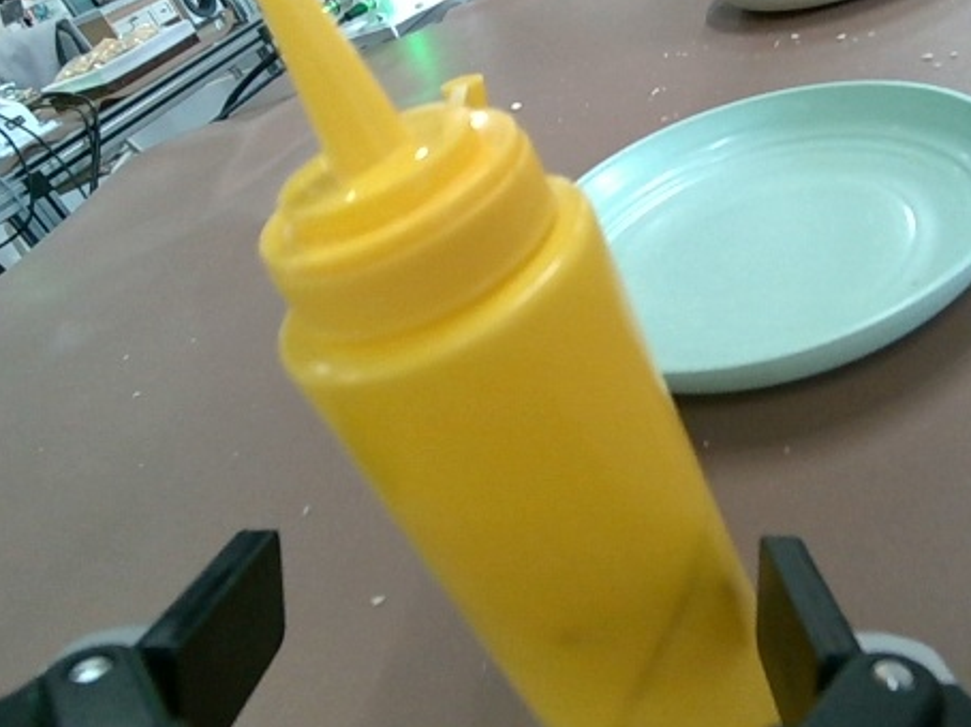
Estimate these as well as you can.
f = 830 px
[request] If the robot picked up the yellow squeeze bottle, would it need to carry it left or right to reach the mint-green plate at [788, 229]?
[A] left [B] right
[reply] B
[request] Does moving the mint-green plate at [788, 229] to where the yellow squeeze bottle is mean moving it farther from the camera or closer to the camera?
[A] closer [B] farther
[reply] A
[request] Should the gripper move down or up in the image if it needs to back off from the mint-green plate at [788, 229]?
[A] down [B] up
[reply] A
